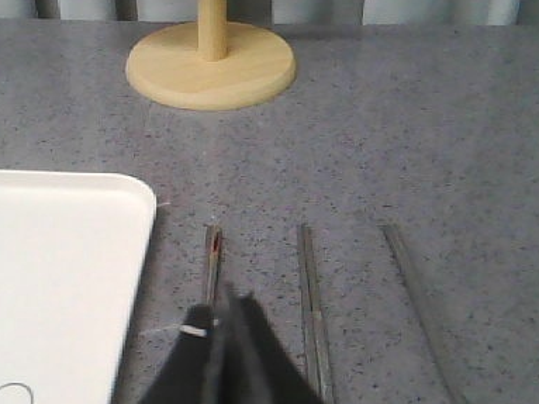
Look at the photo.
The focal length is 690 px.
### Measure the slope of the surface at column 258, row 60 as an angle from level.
about 0°

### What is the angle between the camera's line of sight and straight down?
about 51°

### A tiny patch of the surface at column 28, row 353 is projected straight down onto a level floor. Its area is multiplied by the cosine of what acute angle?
about 0°

